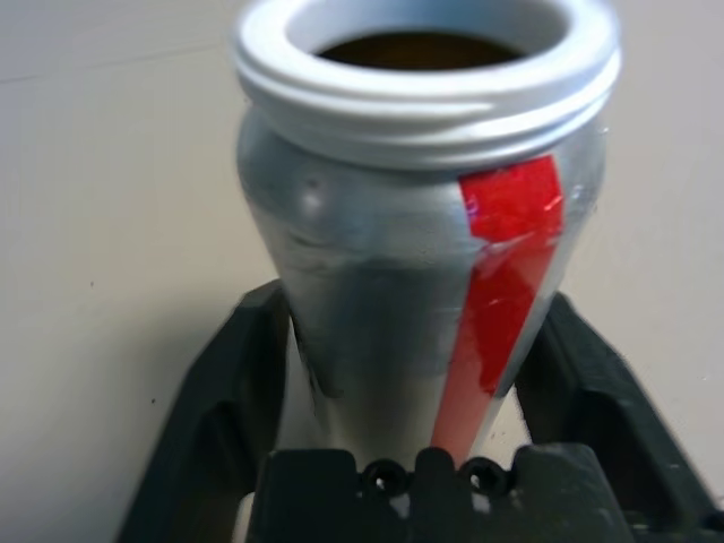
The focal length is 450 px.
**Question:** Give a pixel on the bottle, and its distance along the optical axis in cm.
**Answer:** (396, 284), 6.2 cm

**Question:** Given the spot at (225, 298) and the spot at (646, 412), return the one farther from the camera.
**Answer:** The spot at (225, 298)

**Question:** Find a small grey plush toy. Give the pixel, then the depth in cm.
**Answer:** I can't see the small grey plush toy here.

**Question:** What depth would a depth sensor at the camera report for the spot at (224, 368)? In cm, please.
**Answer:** 8.1 cm

